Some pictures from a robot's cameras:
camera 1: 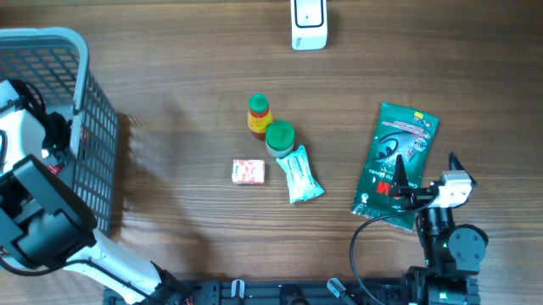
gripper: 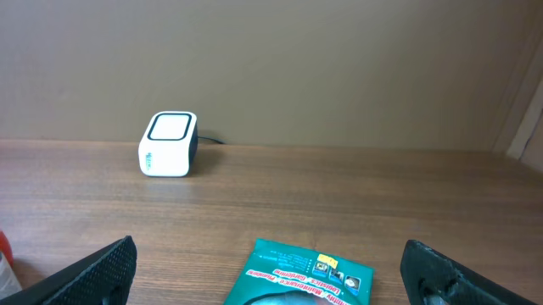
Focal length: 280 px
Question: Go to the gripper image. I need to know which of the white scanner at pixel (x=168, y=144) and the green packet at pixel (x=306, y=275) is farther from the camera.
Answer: Probably the white scanner.

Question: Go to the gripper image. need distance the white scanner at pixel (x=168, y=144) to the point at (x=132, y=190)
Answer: Around 3.7 in.

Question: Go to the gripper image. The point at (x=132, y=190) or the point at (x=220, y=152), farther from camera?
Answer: The point at (x=220, y=152) is the more distant one.

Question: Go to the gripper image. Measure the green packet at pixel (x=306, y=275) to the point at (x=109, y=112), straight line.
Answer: Estimated: 22.4 in.

